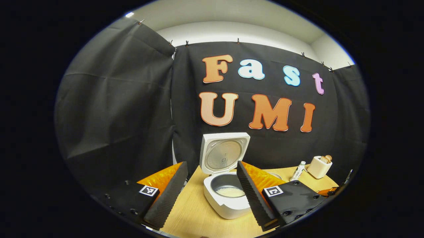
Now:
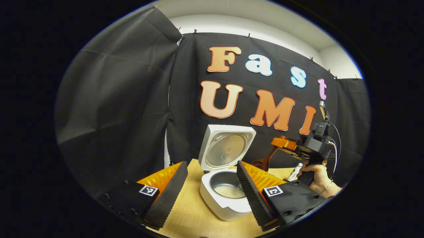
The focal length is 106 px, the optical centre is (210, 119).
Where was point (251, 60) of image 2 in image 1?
[243, 66]
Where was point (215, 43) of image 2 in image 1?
[207, 53]
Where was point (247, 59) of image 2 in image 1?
[239, 66]
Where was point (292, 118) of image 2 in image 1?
[291, 117]
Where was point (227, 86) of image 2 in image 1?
[223, 95]
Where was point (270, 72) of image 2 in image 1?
[263, 76]
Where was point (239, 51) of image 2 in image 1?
[230, 59]
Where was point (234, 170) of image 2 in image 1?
[235, 172]
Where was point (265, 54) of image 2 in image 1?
[256, 57]
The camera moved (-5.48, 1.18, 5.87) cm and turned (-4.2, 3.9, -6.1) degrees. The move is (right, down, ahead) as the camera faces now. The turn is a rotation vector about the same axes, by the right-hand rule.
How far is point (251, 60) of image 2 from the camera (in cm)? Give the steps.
Same point in image 1: (243, 66)
Lens distortion: too large to triangulate
Depth by eye ≈ 72.4 cm
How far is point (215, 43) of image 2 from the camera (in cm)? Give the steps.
Same point in image 1: (207, 53)
Lens distortion: too large to triangulate
Depth by eye ≈ 76.0 cm
